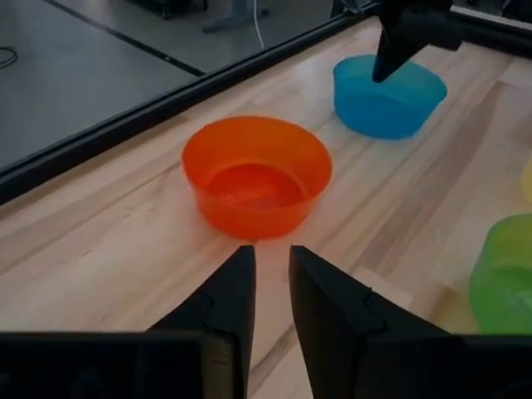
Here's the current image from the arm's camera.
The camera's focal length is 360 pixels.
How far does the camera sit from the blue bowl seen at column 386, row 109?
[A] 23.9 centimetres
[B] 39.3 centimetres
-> [B] 39.3 centimetres
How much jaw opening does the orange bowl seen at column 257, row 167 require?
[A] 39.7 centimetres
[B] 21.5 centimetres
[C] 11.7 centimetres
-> [C] 11.7 centimetres
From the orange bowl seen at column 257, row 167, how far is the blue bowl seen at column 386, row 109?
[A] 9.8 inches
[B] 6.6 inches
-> [B] 6.6 inches
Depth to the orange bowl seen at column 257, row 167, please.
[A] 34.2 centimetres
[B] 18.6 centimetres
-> [A] 34.2 centimetres
